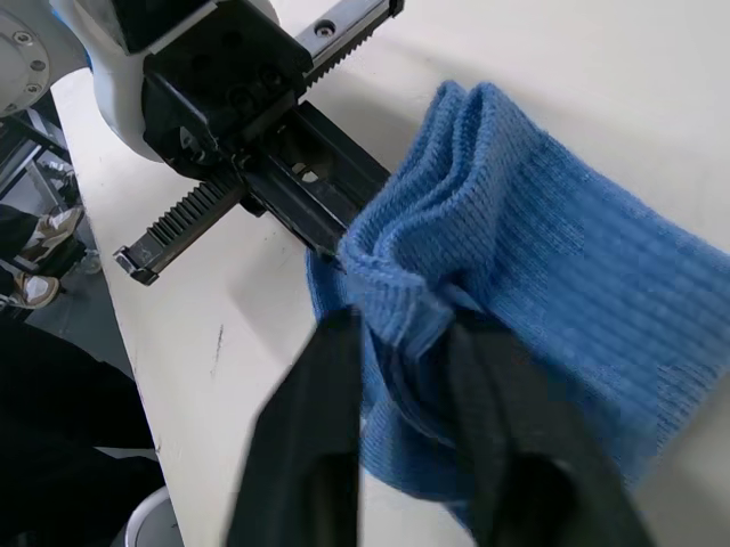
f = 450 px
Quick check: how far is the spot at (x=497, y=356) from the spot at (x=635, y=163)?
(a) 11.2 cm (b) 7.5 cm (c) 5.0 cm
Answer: (a)
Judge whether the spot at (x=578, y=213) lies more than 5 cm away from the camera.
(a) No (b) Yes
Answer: (b)
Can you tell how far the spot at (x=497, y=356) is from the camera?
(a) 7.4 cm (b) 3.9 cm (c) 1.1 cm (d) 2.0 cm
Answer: (a)
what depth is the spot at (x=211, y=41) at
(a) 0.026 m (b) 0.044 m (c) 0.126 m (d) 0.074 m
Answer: (c)
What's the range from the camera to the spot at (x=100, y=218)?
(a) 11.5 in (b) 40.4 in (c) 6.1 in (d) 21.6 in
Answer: (a)
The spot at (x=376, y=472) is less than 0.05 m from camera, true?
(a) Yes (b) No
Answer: (b)
